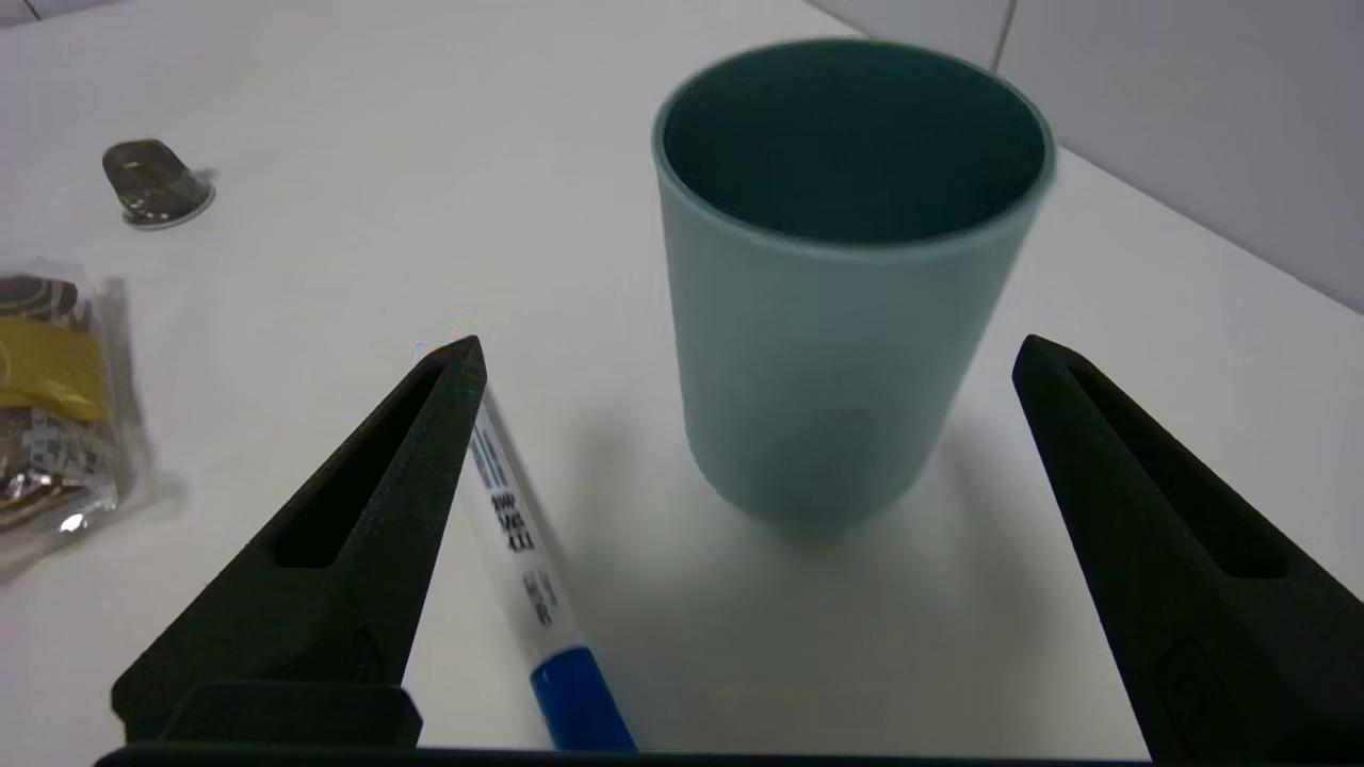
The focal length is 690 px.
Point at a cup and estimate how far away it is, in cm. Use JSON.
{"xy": [848, 266], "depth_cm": 11.8}
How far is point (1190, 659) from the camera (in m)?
0.073
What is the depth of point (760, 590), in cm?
18.6
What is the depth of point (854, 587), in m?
0.186
